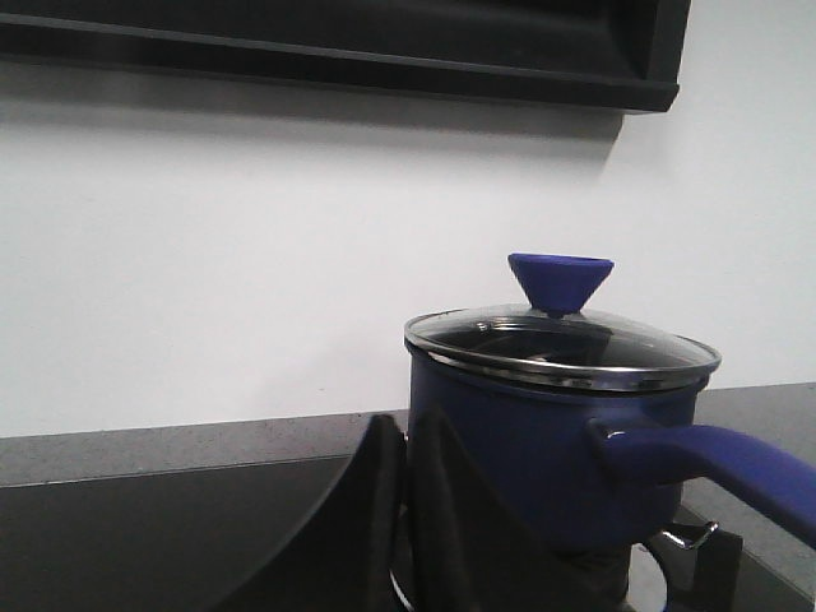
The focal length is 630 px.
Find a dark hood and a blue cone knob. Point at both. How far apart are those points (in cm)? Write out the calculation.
Dark hood: pixel (383, 52), depth ≈ 50.8 cm
Blue cone knob: pixel (559, 281), depth ≈ 34.4 cm
Difference across the image ≈ 21.1 cm
Depth difference = 50.8 - 34.4 = 16.4 cm
Total distance = sqrt(difference across the image^2 + depth difference^2) = sqrt(21.1^2 + 16.4^2) = 26.7 cm
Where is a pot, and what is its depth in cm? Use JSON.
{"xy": [536, 441], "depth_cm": 29.3}
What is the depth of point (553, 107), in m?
0.568
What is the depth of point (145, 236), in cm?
53.1
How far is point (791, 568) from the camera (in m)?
0.407
